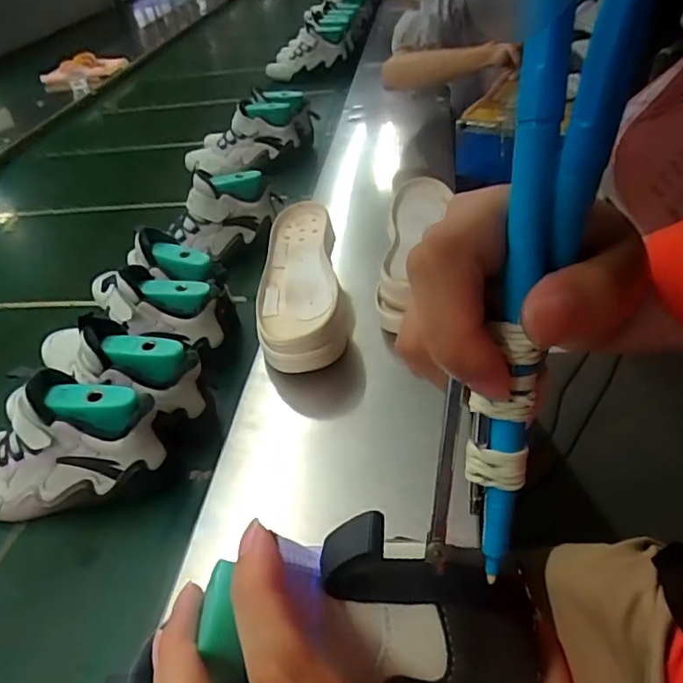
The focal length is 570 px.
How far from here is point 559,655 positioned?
0.18 metres

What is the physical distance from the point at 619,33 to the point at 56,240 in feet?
3.71

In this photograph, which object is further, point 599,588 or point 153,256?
point 153,256

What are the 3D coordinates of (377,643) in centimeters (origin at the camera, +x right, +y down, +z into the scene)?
(1.1, 9.2, 16.8)

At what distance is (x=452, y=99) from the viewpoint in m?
1.25

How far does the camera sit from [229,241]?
2.754 ft

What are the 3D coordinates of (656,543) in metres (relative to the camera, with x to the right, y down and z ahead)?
(0.302, 0.194, 0.528)

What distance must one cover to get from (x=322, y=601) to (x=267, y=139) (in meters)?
1.02

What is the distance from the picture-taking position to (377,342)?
2.221ft

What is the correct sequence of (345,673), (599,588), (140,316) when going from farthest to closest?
(140,316)
(599,588)
(345,673)

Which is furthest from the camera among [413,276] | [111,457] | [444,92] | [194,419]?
[444,92]

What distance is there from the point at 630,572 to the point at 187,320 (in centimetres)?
49.5

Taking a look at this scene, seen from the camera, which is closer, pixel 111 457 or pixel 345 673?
pixel 345 673

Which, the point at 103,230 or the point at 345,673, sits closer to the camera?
the point at 345,673

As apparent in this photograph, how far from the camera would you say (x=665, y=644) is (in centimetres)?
40.1

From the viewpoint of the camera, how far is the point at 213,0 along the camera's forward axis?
2357 millimetres

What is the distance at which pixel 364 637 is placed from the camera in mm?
168

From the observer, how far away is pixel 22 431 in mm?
484

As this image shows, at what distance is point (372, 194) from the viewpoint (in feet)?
8.04

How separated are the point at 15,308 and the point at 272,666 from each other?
2.713 feet

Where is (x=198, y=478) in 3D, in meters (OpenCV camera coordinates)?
(-0.138, 0.134, 0.550)

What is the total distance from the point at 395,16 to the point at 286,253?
191.8 cm

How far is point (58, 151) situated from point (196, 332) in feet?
2.71
